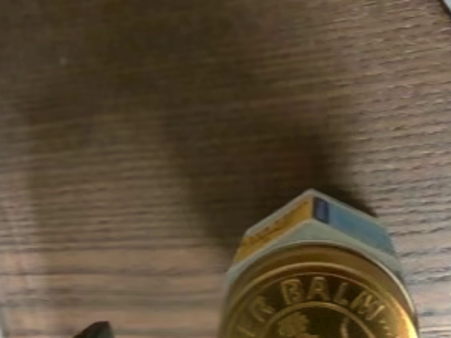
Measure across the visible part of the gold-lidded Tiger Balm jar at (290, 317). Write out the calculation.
Real size ~ 3.5 cm
Endpoints: (223, 317), (415, 317)
Size in pixels = 415 - 223 = 192 px
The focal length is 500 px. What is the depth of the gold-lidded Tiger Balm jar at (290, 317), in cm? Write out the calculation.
Distance from the camera = focal length * real size / size in pixels = 500 * 3.5 / 192 = 9.1 cm
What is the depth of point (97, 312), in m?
0.153
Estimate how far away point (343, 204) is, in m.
0.136
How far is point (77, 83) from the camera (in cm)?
14.0
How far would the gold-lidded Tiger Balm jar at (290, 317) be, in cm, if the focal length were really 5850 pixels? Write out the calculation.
Distance from the camera = focal length * real size / size in pixels = 5850 * 3.5 / 192 = 106.6 cm
